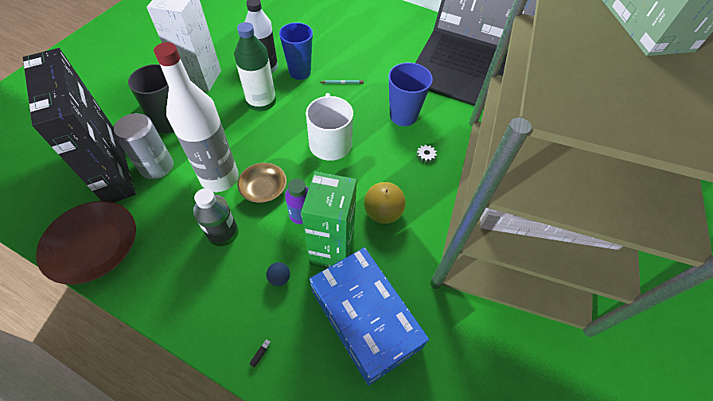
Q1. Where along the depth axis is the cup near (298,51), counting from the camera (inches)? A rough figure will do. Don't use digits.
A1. thirty-five inches

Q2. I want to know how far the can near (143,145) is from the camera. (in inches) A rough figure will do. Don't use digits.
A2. twenty-nine inches

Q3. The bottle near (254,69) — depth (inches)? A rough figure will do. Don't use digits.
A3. thirty-two inches

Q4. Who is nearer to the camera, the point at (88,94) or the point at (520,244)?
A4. the point at (520,244)

